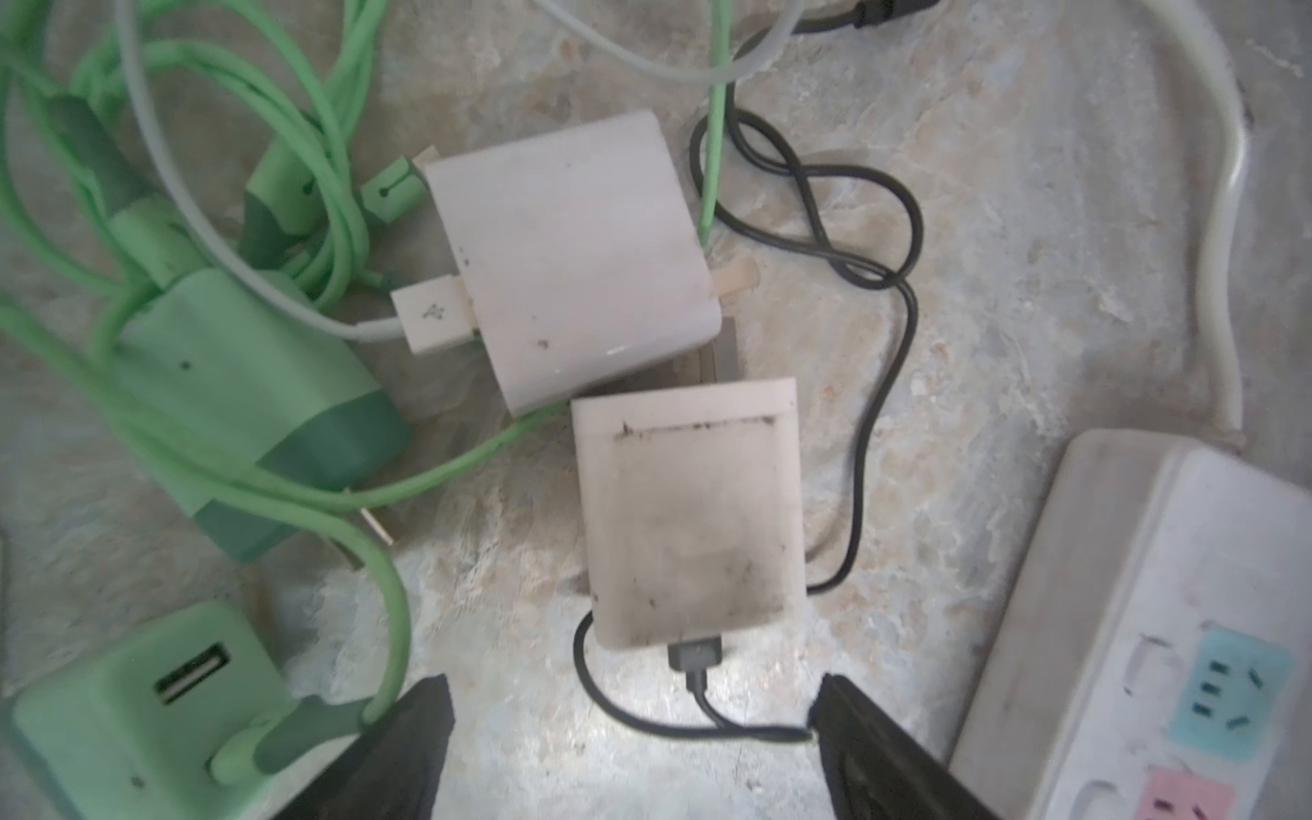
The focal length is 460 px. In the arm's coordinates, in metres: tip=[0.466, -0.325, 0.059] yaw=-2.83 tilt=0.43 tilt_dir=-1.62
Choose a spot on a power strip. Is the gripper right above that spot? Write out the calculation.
Power strip: at (1145, 673)
Spot straight below the gripper: (616, 607)
Offset right in the image ≈ 0.148 m
Offset up in the image ≈ -0.017 m
Image right, in the arm's axes = (cos(yaw), sin(yaw)) = (cos(-2.83), sin(-2.83)) = (-0.952, -0.307)
Image up, in the arm's axes = (-sin(yaw), cos(yaw)) = (0.307, -0.952)
Move = offset right × image right + offset up × image up = 0.148 × (-0.952, -0.307) + (-0.017) × (0.307, -0.952) = (-0.146, -0.029) m
Target = tip + move = (0.466, -0.325) + (-0.146, -0.029) = (0.320, -0.354) m
Distance to move = √((-0.146)² + (-0.029)²) = 0.149 m
Lined up (within 0.02 m)? 0.149 ≥ 0.02, so no
